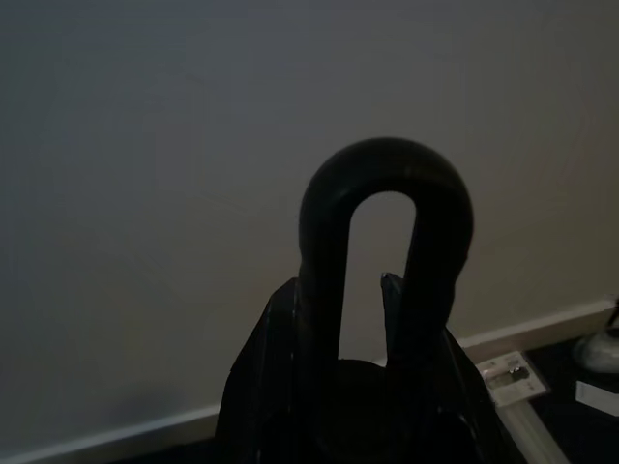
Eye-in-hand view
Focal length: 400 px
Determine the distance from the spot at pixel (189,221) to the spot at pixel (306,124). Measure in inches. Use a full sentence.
Measured in 3D, the distance from the spot at pixel (189,221) to the spot at pixel (306,124) is 7.2 in.
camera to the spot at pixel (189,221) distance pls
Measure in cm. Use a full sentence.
The camera is separated from the spot at pixel (189,221) by 47.4 cm.
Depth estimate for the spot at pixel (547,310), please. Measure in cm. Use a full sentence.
The distance from the camera to the spot at pixel (547,310) is 79.2 cm.
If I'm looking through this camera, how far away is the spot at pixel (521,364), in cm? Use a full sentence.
Looking through the camera, the spot at pixel (521,364) is about 81.1 cm away.
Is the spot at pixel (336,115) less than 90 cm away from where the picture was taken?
yes
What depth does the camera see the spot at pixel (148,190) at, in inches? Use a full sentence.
In this image, the depth of the spot at pixel (148,190) is roughly 17.3 in.
